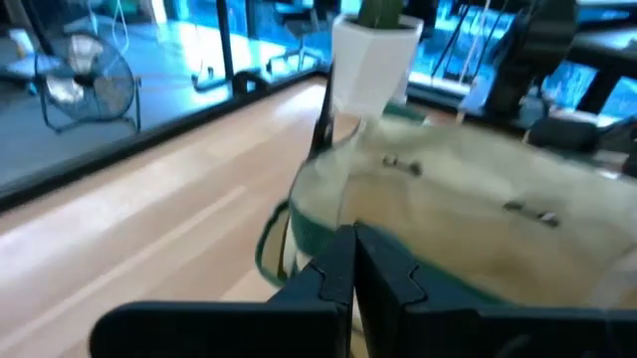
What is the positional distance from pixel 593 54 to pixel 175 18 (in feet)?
14.802

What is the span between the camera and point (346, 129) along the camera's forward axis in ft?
1.633

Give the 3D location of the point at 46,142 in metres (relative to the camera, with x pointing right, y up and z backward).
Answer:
(-1.699, 0.244, -1.967)

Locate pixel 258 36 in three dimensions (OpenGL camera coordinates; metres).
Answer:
(-0.738, 1.704, -3.744)

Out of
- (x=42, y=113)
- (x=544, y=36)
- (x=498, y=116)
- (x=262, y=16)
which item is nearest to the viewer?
(x=544, y=36)

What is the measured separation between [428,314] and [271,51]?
3.941 metres

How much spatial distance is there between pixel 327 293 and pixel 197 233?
0.276 m

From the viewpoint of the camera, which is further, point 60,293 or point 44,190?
point 44,190

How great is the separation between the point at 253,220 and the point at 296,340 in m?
0.300

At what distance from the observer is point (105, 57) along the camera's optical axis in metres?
2.011

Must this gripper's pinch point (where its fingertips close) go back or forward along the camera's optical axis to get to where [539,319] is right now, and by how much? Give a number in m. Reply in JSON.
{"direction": "back", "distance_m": 0.075}

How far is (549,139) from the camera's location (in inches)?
9.56

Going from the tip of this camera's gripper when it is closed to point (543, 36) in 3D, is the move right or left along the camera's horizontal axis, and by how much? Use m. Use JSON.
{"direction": "right", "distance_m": 0.292}

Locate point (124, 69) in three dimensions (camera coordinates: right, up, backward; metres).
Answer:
(-1.297, 0.747, -2.106)

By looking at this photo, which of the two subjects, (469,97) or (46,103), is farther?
(46,103)

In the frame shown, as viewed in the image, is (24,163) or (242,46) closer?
(24,163)

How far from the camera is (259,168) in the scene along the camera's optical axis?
40.1 centimetres

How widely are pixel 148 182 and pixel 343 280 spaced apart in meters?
0.362

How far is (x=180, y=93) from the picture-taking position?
265.6cm

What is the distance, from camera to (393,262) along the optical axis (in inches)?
2.98

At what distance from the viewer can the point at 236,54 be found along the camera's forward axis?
3539 mm

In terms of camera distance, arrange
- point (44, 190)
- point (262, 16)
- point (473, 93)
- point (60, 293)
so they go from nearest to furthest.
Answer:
point (60, 293) < point (44, 190) < point (473, 93) < point (262, 16)

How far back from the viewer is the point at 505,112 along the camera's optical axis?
52.0 centimetres

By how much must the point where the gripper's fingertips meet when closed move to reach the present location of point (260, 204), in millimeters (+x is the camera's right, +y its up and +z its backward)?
(-76, -5, -238)

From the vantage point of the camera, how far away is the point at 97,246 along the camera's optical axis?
11.38 inches

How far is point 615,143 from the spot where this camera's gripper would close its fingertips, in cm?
23.8

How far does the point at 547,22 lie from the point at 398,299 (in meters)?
0.525
